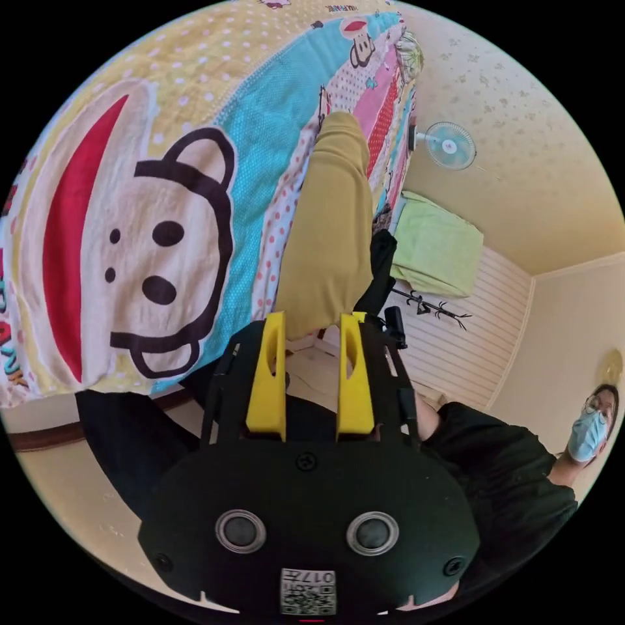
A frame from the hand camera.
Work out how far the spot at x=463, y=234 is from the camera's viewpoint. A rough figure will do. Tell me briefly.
Roughly 1.6m.
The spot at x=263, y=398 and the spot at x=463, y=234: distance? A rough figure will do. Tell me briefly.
Around 2.5m.
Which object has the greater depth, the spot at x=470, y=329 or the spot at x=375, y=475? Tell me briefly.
Looks like the spot at x=470, y=329.
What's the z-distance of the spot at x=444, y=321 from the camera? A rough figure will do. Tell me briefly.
Depth: 2.0m.
